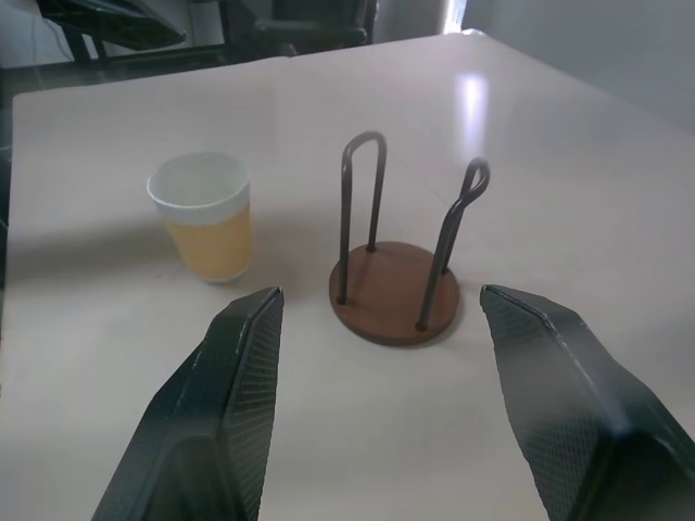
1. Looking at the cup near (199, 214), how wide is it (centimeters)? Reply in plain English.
From the image, the width of the cup near (199, 214) is estimated at 6.6 centimeters.
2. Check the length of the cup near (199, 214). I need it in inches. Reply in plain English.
Physically, the cup near (199, 214) is about 4.0 inches in length.
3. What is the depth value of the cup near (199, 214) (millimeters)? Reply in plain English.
Along the camera's viewing axis, the cup near (199, 214) is 297 millimeters out.
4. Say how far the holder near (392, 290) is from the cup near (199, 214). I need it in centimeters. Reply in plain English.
The Euclidean distance from the holder near (392, 290) to the cup near (199, 214) measures 15.6 centimeters.
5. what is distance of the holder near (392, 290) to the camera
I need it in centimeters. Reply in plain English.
Along the camera's viewing axis, the holder near (392, 290) is 34.1 centimeters out.
